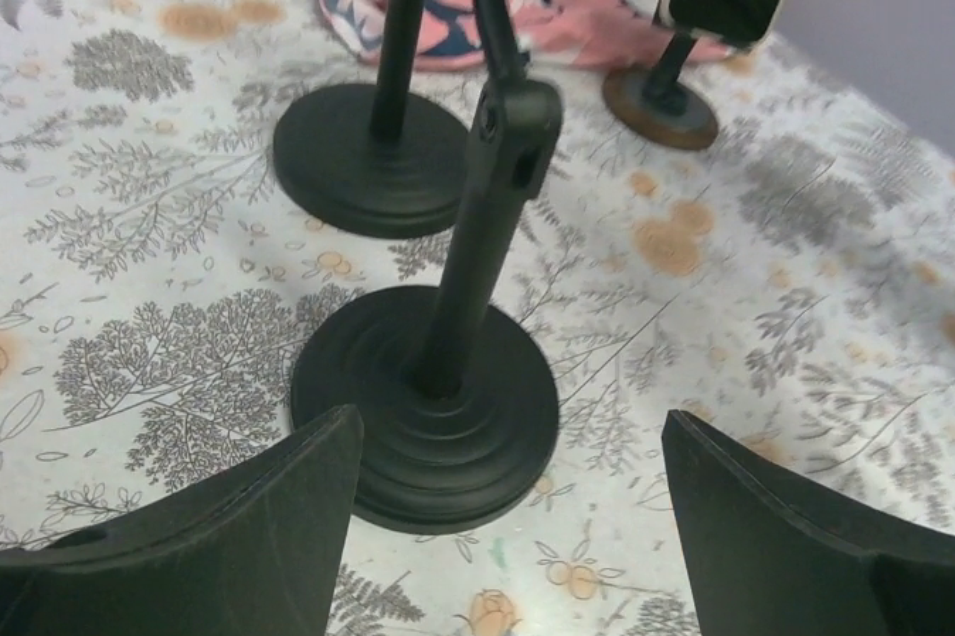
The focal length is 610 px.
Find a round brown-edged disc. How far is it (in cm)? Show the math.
Location: (686, 131)
Opposite edges: (603, 87), (717, 133)
Span in the image = sqrt((717 - 603)^2 + (133 - 87)^2) = 123 px
Physical span ≈ 9.2 cm
Depth = focal length * physical span / span in the image = 610 * 9.2 / 123 = 45.6 cm
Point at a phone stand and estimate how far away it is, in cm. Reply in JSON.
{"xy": [369, 142], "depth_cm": 31.8}
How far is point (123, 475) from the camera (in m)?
0.212
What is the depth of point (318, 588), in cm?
11.8
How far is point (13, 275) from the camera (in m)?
0.242
